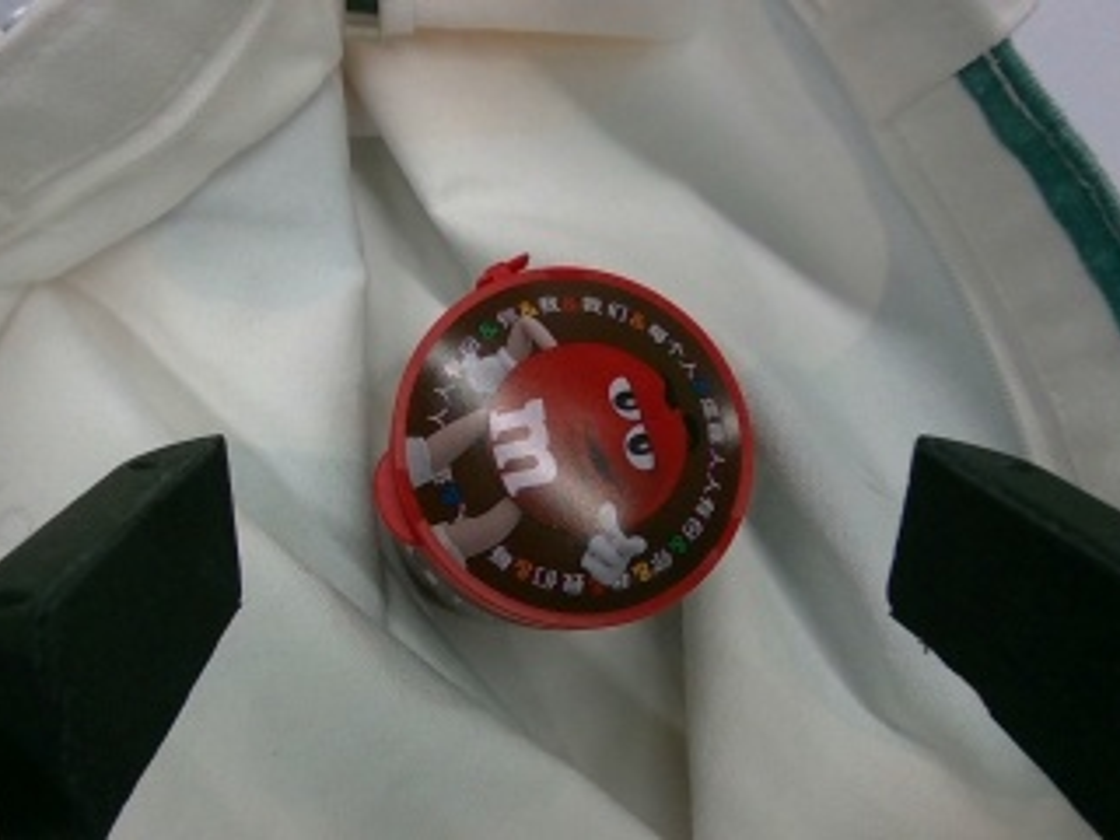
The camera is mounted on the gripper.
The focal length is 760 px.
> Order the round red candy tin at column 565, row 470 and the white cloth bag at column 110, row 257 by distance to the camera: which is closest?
round red candy tin
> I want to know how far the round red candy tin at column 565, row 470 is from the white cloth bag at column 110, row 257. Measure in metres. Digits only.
0.122
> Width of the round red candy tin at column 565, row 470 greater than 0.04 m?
yes
